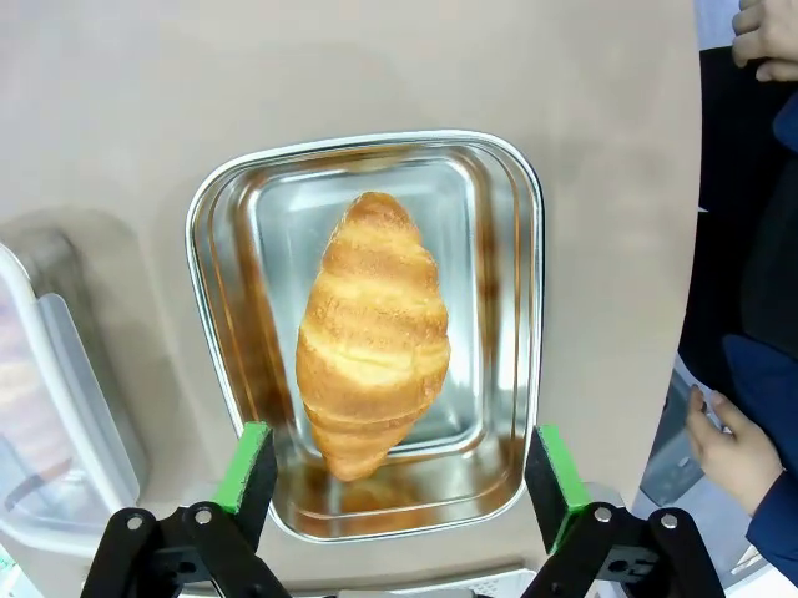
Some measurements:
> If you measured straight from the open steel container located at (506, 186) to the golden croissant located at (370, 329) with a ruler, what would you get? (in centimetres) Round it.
Close to 8 centimetres.
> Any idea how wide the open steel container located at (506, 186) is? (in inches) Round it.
About 5 inches.
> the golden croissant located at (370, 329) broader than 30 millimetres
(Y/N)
Y
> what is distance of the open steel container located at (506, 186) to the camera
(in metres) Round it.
I'd estimate 0.17 metres.
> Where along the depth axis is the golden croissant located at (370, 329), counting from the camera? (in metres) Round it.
Roughly 0.18 metres.
